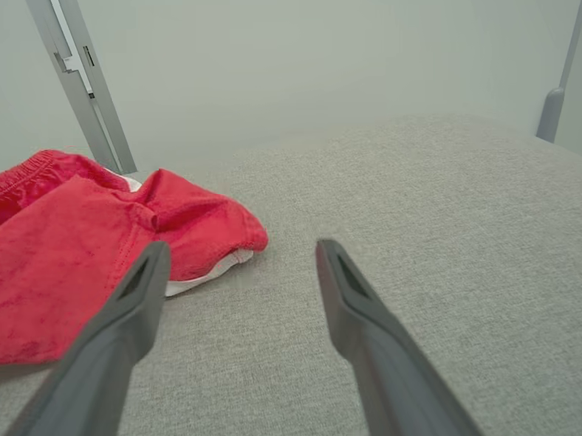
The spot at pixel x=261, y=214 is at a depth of 32.3 cm.
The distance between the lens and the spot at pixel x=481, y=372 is 19.8 cm.
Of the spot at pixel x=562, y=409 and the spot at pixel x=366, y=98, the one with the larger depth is the spot at pixel x=366, y=98.
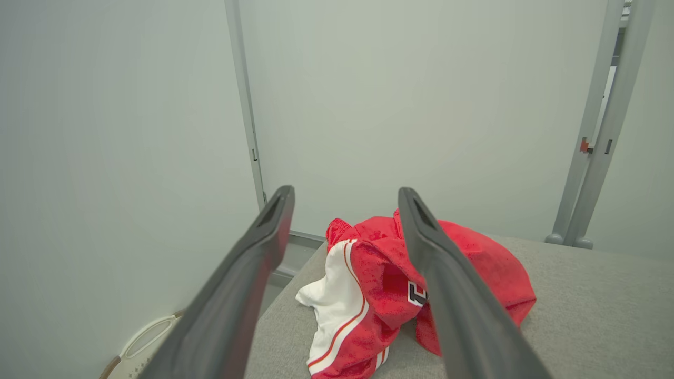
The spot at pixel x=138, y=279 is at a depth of 50.0 cm.
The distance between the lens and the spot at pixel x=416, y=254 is 8.3 cm.
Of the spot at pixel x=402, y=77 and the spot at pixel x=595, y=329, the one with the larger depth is the spot at pixel x=402, y=77.
